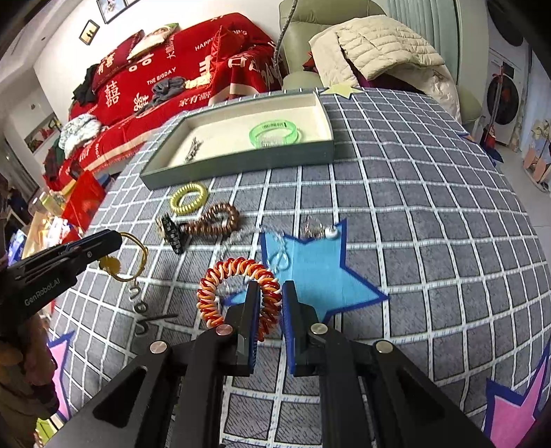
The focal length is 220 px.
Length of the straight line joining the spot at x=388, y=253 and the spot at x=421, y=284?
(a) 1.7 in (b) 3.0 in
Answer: a
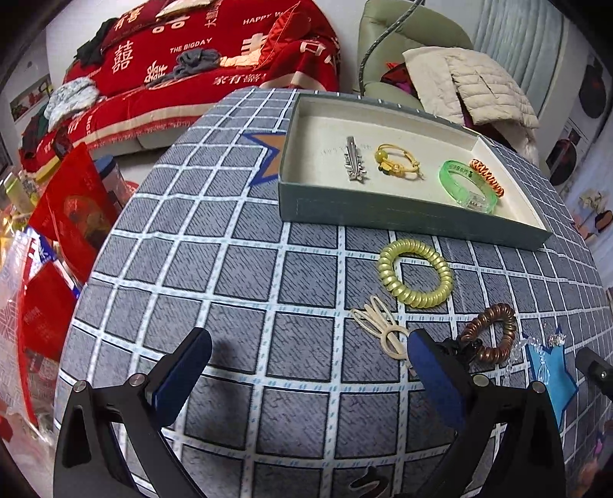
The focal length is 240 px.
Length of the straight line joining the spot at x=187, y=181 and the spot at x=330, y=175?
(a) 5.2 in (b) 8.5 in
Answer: a
